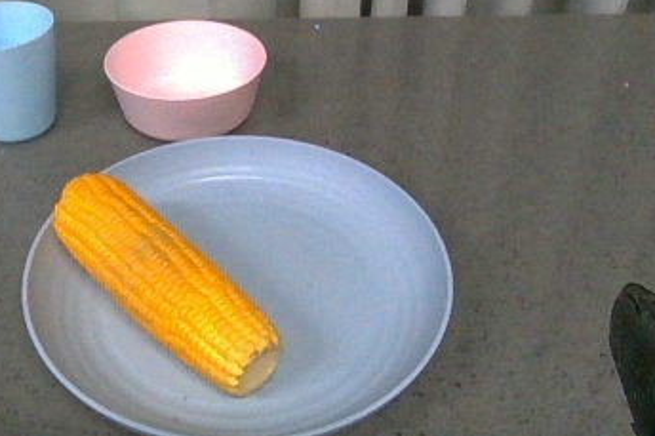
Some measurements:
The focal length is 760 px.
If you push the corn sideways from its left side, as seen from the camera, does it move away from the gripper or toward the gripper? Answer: Toward the gripper
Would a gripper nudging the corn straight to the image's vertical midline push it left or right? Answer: Right
